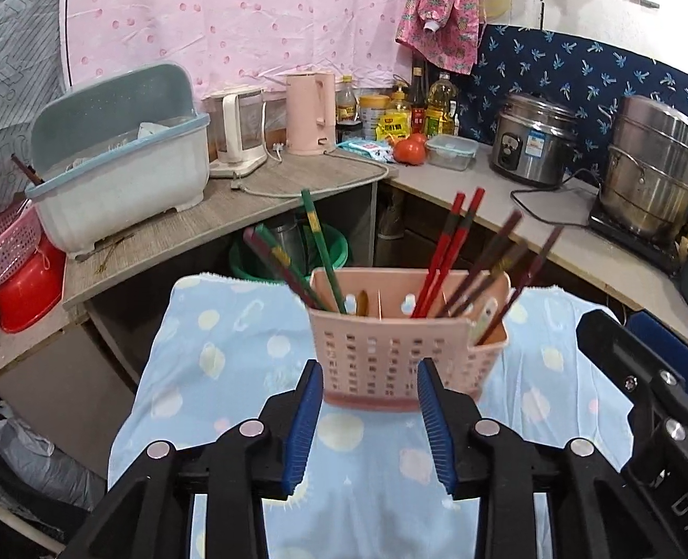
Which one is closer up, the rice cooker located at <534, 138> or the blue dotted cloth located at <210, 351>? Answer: blue dotted cloth
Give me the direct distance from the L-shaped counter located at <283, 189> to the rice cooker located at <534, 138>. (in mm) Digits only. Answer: 673
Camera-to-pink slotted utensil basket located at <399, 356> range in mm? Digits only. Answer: 278
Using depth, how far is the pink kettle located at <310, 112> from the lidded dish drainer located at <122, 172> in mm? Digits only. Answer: 525
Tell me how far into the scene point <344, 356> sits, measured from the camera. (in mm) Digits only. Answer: 290
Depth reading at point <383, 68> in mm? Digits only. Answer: 1042
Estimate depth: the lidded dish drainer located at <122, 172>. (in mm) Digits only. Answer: 461
